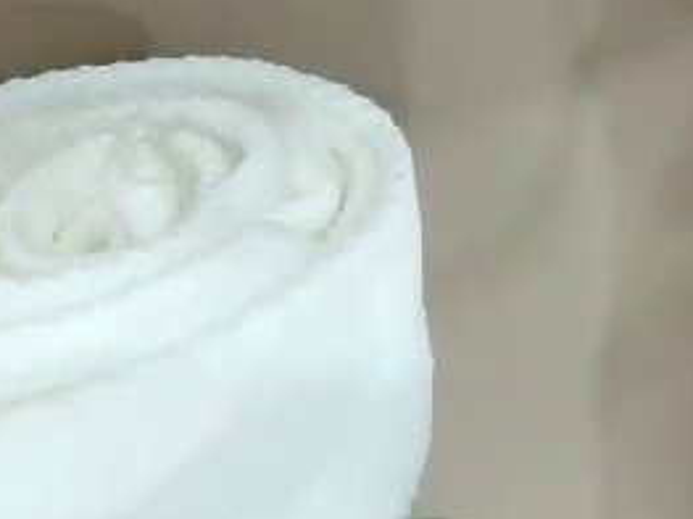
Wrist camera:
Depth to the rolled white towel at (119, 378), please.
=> roughly 3.4 inches
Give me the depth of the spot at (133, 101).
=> roughly 4.6 inches
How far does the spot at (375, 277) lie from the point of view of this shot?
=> roughly 3.9 inches
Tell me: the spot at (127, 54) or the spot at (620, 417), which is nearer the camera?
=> the spot at (127, 54)
